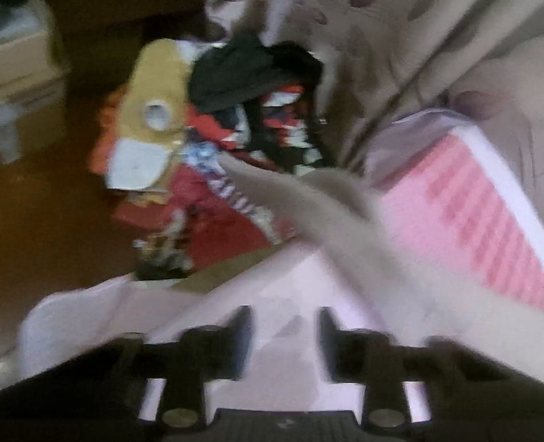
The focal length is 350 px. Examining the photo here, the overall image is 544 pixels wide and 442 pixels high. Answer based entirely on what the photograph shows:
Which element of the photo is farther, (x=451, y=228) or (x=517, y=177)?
(x=517, y=177)

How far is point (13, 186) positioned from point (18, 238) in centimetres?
11.8

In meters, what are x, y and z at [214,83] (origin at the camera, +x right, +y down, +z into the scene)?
(-0.097, -0.228, 0.545)

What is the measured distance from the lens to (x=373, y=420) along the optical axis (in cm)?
5.7

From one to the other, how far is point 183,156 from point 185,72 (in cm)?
15.5

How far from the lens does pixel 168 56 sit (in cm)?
58.9

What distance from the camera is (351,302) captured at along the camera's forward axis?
18.8 centimetres

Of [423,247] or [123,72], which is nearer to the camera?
[423,247]

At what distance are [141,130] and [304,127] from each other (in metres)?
0.302

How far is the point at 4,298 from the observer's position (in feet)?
1.642

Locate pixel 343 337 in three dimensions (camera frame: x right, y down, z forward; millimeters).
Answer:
(22, 35, 100)

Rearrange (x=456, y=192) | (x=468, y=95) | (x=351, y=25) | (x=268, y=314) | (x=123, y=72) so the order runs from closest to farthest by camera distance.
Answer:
1. (x=268, y=314)
2. (x=456, y=192)
3. (x=468, y=95)
4. (x=351, y=25)
5. (x=123, y=72)

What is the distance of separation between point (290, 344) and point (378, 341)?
0.077 meters

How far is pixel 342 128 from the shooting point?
58.1 centimetres

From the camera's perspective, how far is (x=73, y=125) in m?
0.680

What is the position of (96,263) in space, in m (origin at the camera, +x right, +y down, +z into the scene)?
(-0.340, 0.080, 0.609)

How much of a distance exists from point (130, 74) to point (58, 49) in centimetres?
20.6

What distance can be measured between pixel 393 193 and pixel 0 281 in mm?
676

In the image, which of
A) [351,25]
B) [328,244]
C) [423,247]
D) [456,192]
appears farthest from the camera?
[351,25]

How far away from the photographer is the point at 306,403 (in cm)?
15.0

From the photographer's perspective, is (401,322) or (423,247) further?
(423,247)

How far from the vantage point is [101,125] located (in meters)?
0.650

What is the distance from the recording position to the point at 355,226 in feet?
0.628
